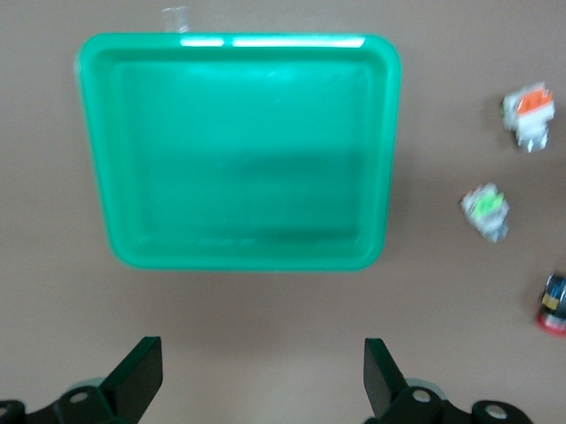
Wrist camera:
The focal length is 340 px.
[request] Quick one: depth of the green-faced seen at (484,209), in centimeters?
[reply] about 41.8 cm
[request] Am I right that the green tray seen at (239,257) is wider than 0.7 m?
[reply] no
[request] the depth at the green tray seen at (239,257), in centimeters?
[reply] about 44.0 cm
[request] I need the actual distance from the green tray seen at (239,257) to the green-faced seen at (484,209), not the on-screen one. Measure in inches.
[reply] about 12.2 in
